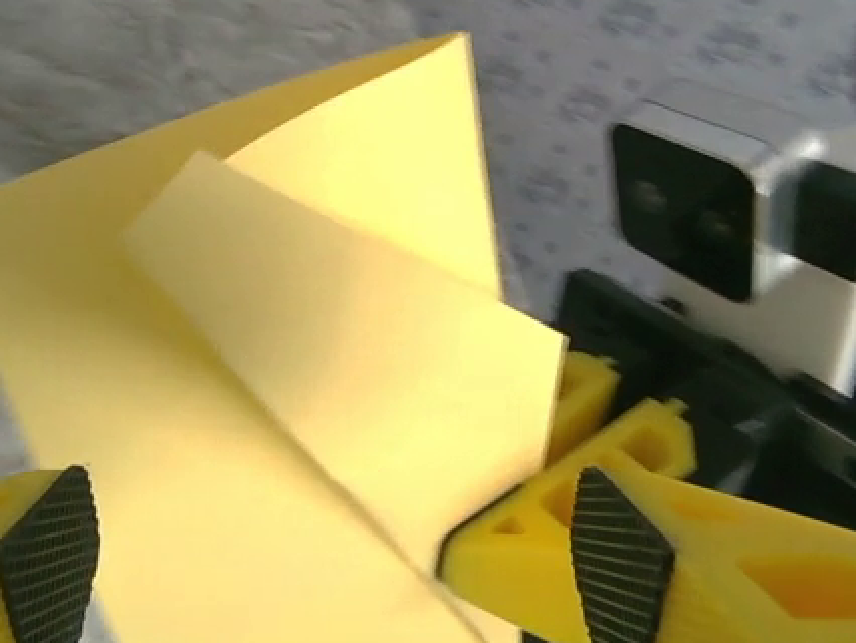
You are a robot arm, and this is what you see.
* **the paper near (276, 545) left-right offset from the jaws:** Left: 1 cm.
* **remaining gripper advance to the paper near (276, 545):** 5 cm.
